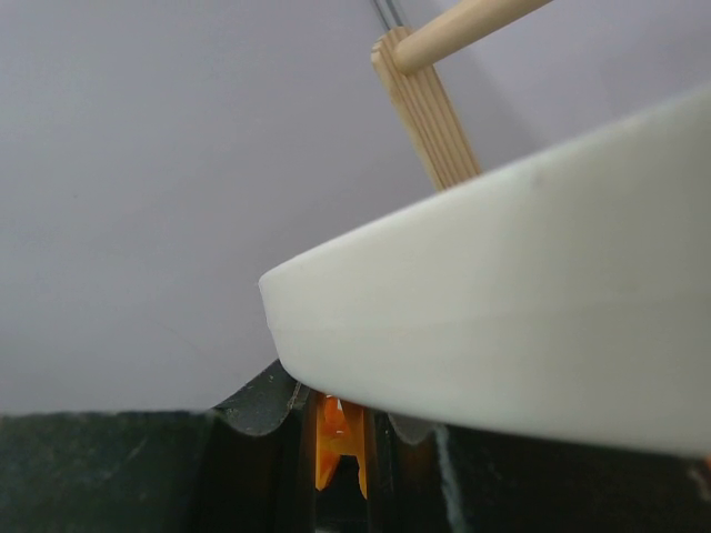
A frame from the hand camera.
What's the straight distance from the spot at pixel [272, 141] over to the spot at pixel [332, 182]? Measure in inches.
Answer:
4.8 inches
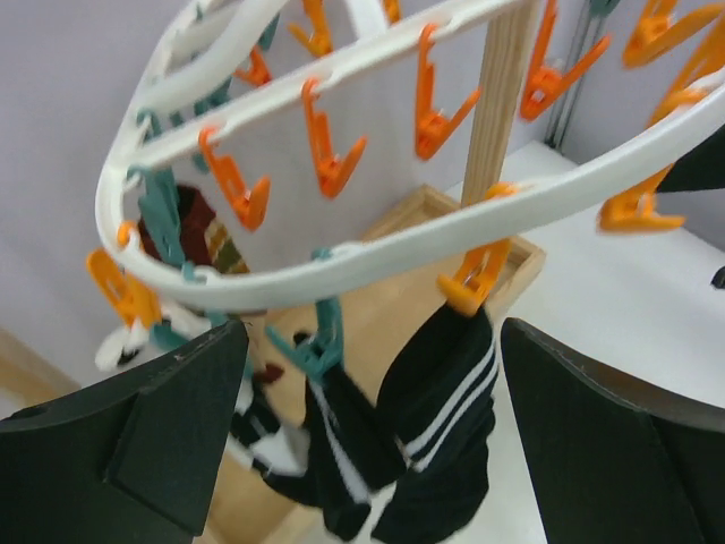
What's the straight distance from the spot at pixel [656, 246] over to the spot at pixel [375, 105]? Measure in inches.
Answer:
20.0 inches
